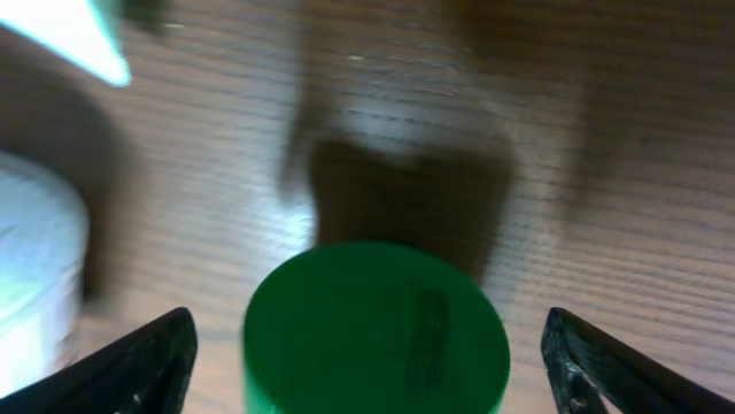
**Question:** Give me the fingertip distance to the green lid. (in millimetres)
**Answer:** 7 millimetres.

